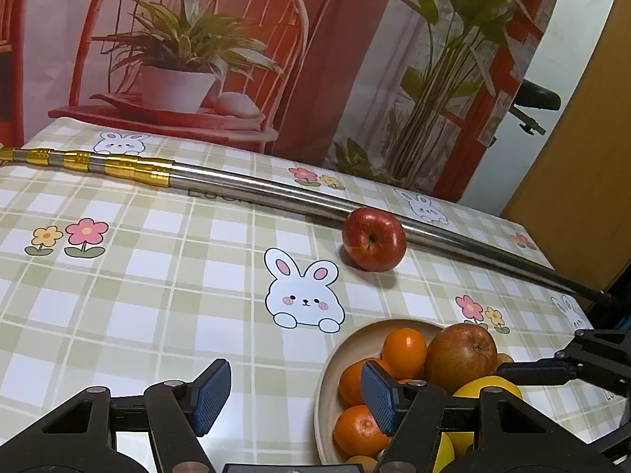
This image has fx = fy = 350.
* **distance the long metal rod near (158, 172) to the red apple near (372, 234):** 0.231 m.
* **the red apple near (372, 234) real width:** 0.062 m.
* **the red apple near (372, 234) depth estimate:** 0.330 m.
